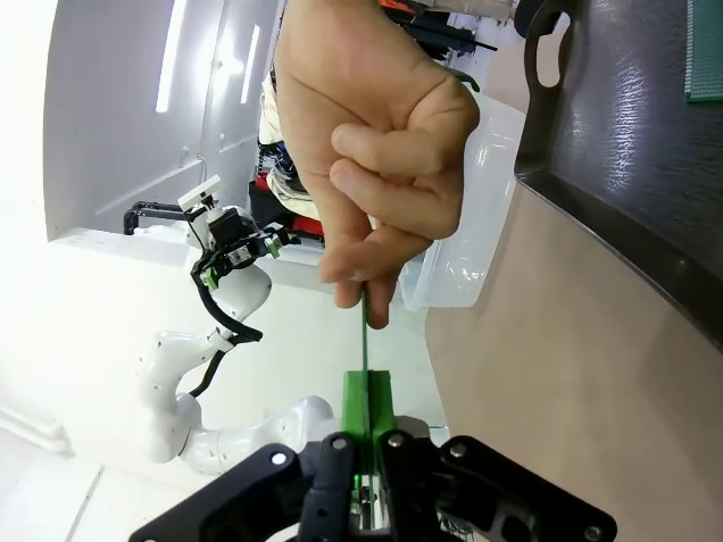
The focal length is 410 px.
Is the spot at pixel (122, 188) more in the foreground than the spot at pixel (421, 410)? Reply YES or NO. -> NO
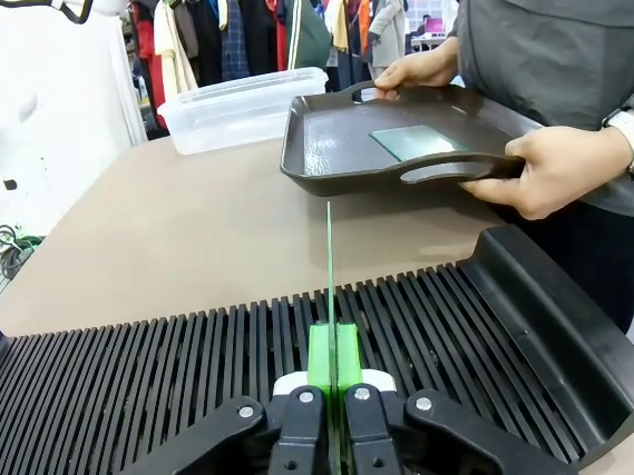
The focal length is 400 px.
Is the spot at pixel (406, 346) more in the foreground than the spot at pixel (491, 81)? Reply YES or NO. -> YES
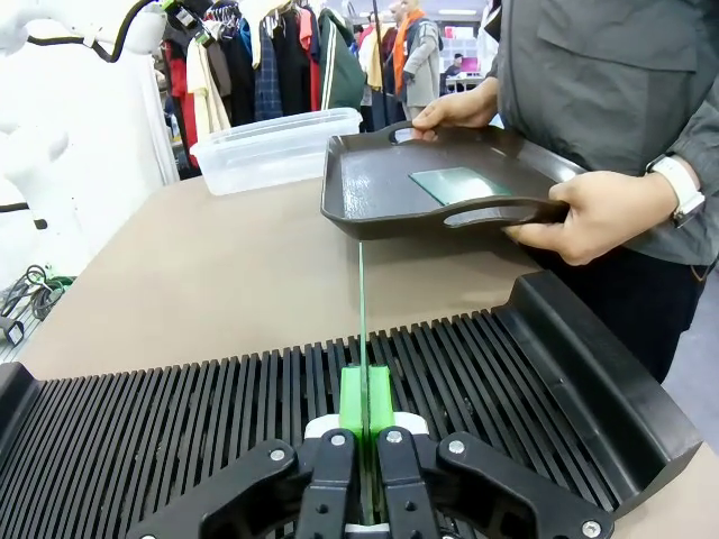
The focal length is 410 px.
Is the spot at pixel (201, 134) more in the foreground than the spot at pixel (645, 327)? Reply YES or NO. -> NO
